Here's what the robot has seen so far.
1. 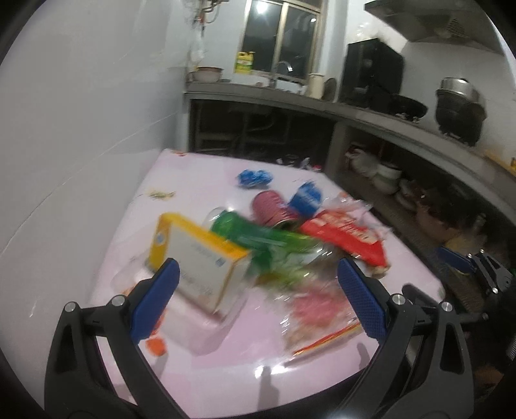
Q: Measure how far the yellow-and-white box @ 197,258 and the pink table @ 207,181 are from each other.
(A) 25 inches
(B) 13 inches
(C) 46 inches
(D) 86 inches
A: B
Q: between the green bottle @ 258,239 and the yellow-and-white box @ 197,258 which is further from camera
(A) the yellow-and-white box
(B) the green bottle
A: B
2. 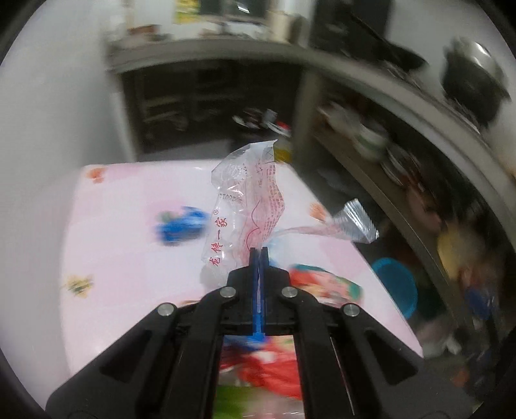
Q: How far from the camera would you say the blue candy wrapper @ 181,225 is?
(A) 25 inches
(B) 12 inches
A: B
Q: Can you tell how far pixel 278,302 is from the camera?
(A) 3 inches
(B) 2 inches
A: A
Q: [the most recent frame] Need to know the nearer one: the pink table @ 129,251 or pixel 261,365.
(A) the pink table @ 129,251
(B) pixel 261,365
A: B
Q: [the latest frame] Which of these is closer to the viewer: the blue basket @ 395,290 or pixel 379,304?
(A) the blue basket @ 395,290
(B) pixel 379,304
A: B
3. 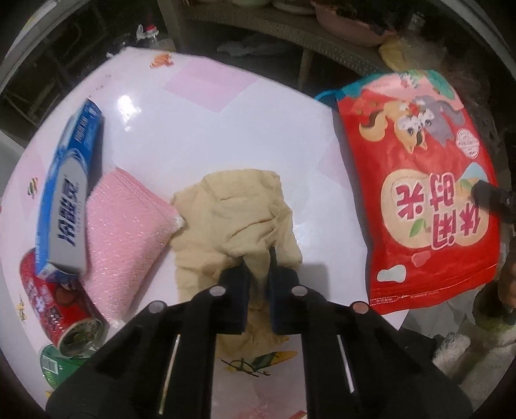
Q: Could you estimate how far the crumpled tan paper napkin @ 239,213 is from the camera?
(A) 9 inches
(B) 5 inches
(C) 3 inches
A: B
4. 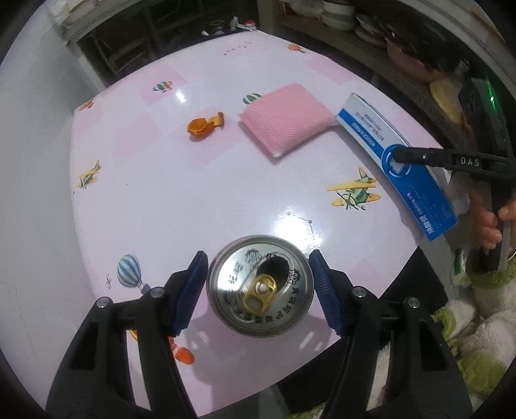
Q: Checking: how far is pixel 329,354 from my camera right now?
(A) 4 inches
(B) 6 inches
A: B
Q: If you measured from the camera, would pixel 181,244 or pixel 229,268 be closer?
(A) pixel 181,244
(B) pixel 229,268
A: B
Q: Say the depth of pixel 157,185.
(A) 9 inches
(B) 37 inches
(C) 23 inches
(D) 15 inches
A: A
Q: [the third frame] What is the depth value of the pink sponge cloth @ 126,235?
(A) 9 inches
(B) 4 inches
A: B
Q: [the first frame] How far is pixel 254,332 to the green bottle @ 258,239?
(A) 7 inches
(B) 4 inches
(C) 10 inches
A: B
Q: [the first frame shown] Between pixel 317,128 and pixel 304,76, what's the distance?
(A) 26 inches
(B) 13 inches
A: A
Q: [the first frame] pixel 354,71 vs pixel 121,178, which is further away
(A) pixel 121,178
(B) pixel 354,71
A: B
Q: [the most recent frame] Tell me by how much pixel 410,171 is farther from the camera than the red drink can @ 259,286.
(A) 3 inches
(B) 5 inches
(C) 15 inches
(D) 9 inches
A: A
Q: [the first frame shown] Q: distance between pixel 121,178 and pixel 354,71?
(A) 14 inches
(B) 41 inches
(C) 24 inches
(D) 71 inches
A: D
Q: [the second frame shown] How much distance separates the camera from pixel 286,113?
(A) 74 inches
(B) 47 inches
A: B
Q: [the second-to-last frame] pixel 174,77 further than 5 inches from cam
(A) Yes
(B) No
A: A
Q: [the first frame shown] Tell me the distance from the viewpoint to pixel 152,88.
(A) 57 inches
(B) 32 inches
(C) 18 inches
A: C
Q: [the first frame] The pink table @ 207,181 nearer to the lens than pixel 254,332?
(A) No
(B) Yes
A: A
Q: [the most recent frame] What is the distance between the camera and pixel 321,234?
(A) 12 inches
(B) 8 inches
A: B
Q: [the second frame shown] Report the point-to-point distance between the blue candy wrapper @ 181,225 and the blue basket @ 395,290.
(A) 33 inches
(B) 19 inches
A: A
